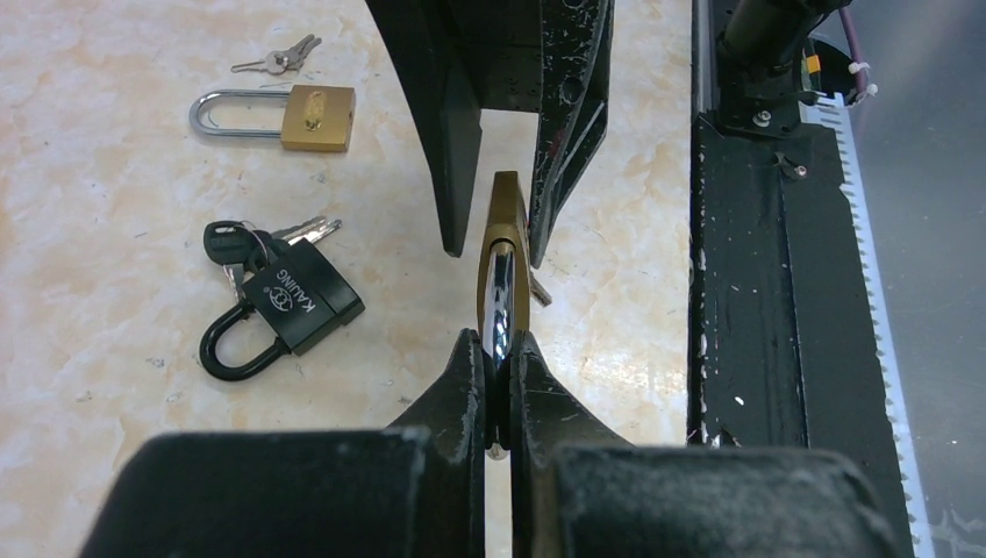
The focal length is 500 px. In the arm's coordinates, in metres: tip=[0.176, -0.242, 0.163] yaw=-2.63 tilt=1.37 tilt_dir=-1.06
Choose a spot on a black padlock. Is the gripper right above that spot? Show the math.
Black padlock: at (299, 293)
Where the gripper would land: (501, 344)
Error right in the image ≈ -0.113 m
Error up in the image ≈ 0.075 m
Image right, in the arm's axes = (cos(yaw), sin(yaw)) = (cos(-2.63), sin(-2.63)) = (-0.872, -0.490)
Image up, in the arm's axes = (-sin(yaw), cos(yaw)) = (0.490, -0.872)
Move = error right × image right + error up × image up = -0.113 × (-0.872, -0.490) + 0.075 × (0.490, -0.872) = (0.135, -0.010) m
Goal = tip + move = (0.176, -0.242) + (0.135, -0.010) = (0.311, -0.252) m
Length of the move = √(0.135² + (-0.010)²) = 0.135 m
Lined up (within 0.02 m)? 0.135 ≥ 0.02, so no
